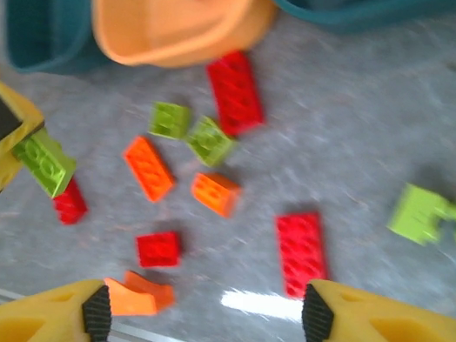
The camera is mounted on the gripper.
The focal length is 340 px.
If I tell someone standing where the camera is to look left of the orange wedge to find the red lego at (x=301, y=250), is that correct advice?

no

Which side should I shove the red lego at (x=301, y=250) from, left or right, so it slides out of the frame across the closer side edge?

left

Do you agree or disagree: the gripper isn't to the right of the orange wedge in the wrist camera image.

disagree

